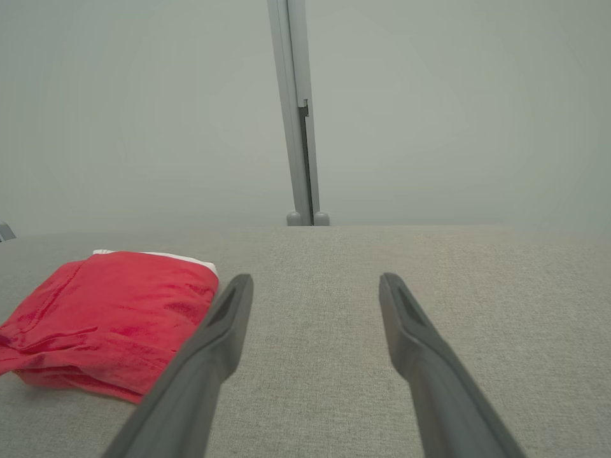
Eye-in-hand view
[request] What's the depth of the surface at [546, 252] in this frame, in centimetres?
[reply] 37.0 cm
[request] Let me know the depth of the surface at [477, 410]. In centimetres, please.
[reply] 5.8 cm
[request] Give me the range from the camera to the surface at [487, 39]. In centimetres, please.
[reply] 58.1 cm
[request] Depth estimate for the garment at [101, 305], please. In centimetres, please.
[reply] 26.9 cm
